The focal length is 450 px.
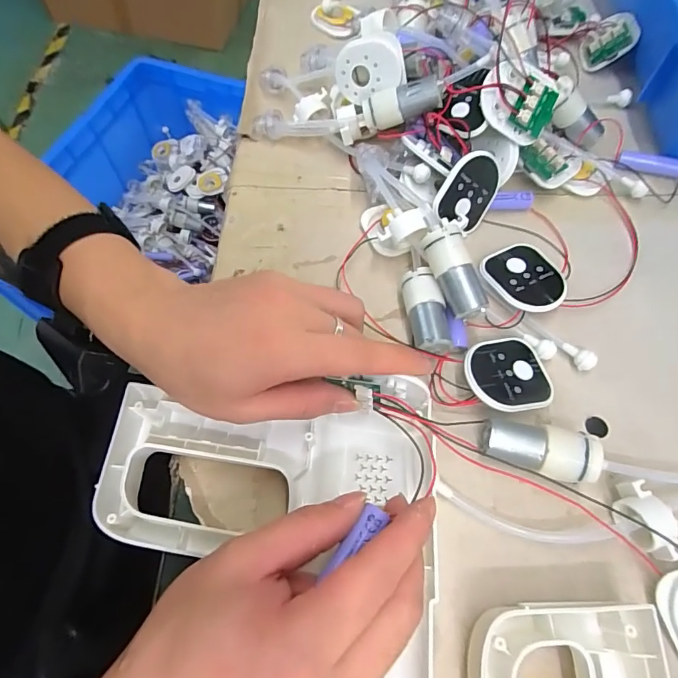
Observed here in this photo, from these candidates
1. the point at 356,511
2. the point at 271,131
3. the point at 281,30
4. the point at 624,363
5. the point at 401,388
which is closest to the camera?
the point at 356,511

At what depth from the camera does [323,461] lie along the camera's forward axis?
265 mm

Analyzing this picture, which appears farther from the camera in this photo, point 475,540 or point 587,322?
point 587,322

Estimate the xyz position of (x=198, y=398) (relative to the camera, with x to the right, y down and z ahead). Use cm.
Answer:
(-6.9, 2.9, 22.0)

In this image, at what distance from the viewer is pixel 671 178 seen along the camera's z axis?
0.374m

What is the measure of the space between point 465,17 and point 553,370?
26.4 cm

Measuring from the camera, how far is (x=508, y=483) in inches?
10.39

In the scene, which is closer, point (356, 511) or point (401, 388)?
point (356, 511)

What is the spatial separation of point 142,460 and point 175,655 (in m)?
0.128

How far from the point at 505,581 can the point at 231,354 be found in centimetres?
19.0

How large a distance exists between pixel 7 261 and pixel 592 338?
37.7cm

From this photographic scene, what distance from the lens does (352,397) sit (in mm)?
244

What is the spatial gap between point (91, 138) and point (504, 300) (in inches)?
33.91

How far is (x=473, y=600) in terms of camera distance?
0.783 ft

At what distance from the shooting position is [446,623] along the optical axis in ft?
0.765

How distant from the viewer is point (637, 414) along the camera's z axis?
0.288 metres

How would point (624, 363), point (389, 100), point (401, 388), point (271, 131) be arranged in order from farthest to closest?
point (271, 131), point (389, 100), point (624, 363), point (401, 388)

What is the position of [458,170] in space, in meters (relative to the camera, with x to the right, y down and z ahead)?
(0.085, -0.121, 0.322)

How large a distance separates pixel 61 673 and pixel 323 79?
43.9 centimetres

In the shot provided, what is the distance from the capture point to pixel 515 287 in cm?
31.4

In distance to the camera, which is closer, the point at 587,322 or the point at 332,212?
the point at 587,322

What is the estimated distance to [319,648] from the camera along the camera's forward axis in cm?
14.9

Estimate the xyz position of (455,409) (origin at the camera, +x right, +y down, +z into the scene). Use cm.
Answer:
(7.4, 4.5, 28.5)
